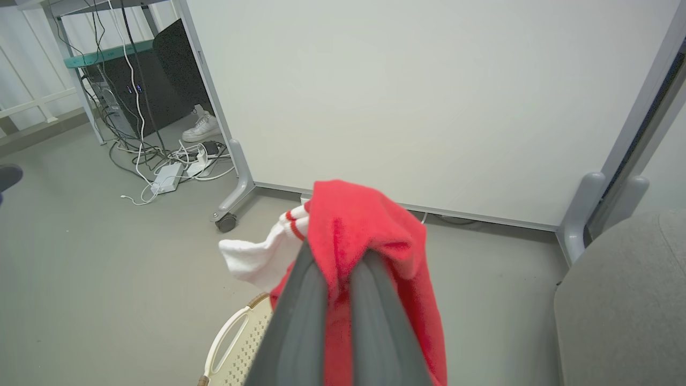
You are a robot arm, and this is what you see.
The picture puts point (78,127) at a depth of 198.0 cm.
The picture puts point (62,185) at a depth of 123.5 cm.
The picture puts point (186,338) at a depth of 57.6 cm.
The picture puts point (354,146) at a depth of 70.1 cm.
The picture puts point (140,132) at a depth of 150.1 cm.
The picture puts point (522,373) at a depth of 46.0 cm.
